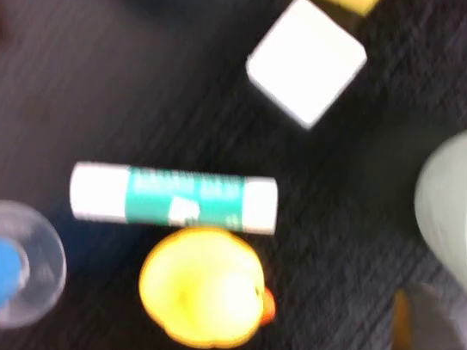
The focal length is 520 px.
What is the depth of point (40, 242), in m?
0.225
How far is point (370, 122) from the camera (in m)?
0.229
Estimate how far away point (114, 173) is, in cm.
21.0
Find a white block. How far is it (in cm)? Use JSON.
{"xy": [307, 58], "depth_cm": 20.2}
